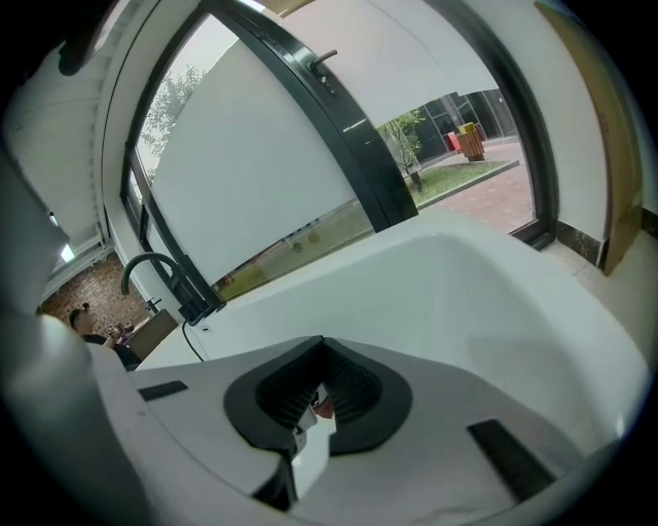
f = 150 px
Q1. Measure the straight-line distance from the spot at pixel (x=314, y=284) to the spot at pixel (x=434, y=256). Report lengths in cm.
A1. About 16.2 centimeters, straight-line.

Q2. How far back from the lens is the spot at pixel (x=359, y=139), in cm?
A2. I'd say 48.3 centimeters.

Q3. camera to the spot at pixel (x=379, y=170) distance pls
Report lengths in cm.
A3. Looks like 52.2 centimeters.

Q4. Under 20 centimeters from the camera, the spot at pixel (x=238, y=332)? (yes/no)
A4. no

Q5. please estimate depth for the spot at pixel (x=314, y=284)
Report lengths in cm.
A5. About 22.7 centimeters from the camera.

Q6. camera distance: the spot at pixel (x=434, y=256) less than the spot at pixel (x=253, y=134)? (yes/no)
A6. yes

